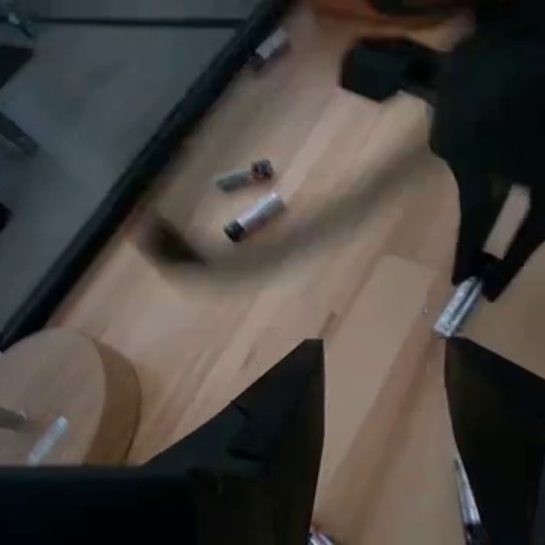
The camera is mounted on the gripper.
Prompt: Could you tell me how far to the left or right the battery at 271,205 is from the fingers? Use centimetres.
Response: 5.8 left

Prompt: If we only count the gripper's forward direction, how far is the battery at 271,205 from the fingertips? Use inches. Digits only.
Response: 10.8

